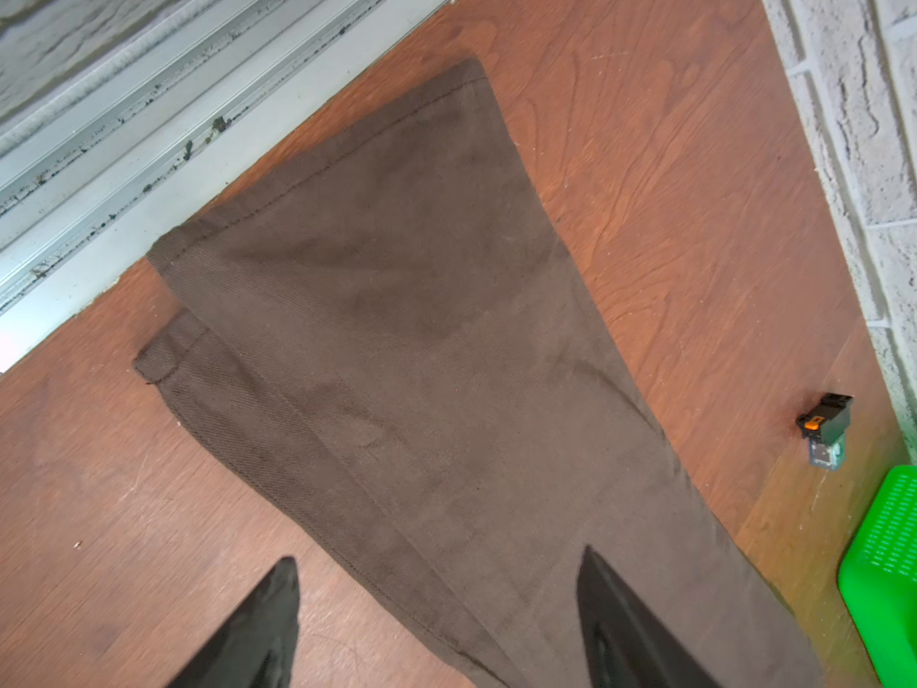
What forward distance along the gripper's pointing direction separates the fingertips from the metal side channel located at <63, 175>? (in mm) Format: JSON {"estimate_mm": 165}
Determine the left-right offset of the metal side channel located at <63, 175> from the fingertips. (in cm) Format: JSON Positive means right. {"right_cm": -19.4}
